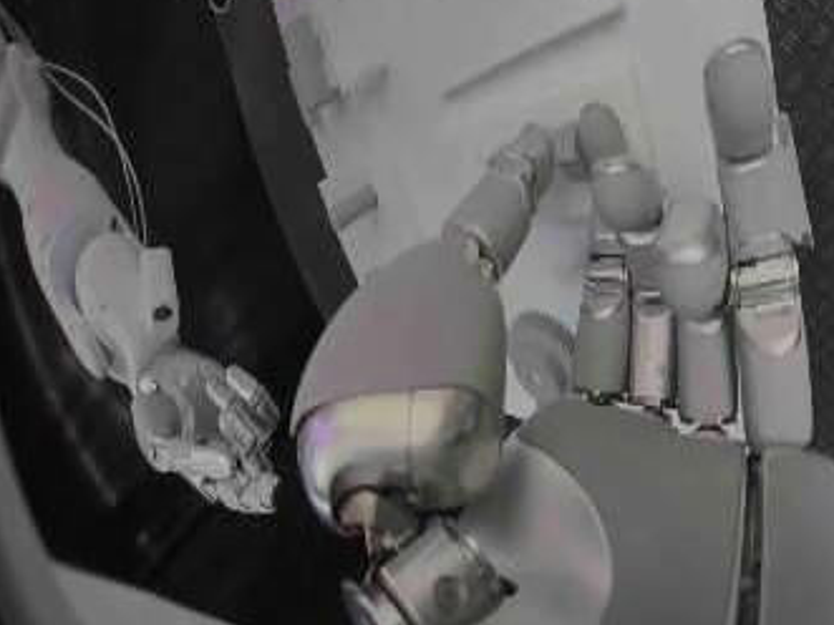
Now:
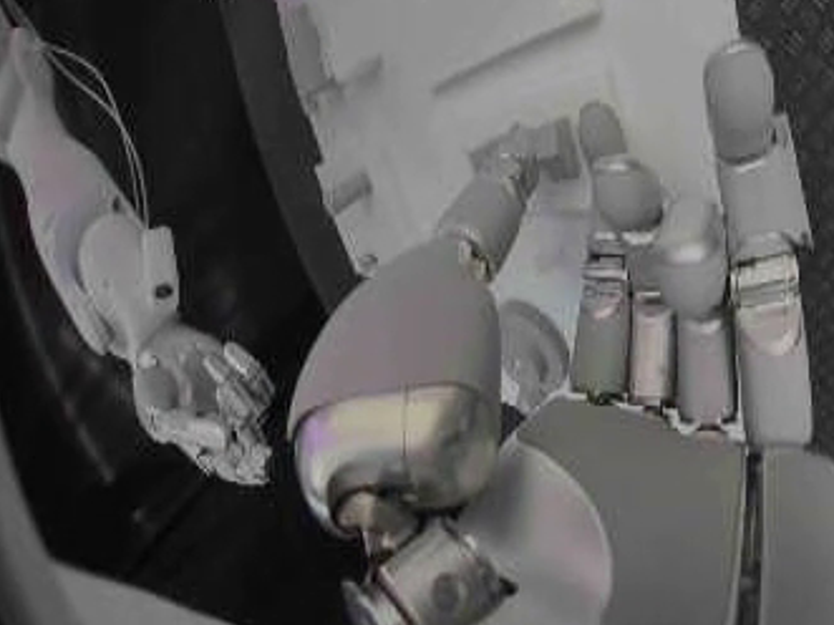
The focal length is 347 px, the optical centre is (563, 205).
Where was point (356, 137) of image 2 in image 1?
[361, 149]
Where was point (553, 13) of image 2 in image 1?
[574, 11]
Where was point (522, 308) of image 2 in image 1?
[539, 320]
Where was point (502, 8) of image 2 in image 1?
[520, 8]
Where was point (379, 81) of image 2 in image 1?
[385, 90]
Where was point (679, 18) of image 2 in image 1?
[704, 13]
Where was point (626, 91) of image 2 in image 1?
[650, 90]
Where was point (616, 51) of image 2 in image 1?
[639, 49]
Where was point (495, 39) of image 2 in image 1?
[511, 39]
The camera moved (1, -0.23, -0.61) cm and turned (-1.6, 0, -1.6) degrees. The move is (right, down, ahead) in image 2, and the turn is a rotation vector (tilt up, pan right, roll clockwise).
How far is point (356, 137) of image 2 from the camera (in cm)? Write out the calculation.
Same point in image 1: (361, 149)
Lens distortion: too large to triangulate
Estimated depth ≈ 25.1 cm
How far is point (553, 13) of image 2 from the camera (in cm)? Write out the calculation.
Same point in image 1: (574, 11)
Lens distortion: too large to triangulate
Estimated depth ≈ 12.9 cm
